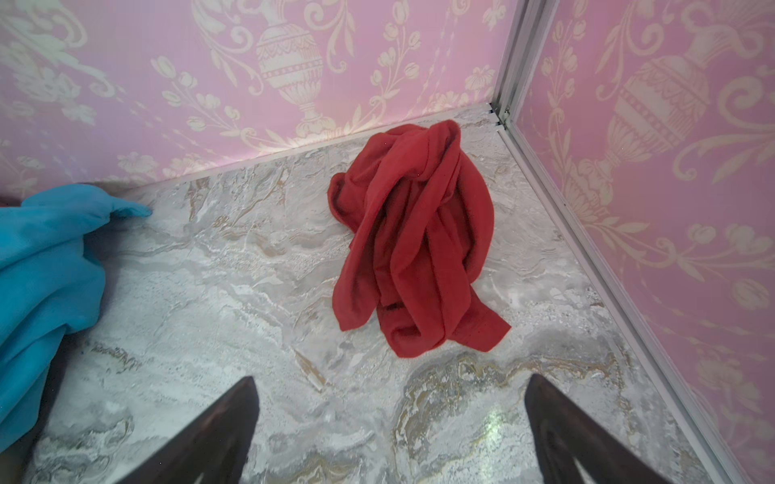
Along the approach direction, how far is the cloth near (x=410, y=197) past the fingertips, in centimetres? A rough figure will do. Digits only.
18
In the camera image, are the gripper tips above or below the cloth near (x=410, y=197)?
below
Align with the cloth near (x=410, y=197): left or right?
right
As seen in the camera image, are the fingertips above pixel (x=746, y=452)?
yes
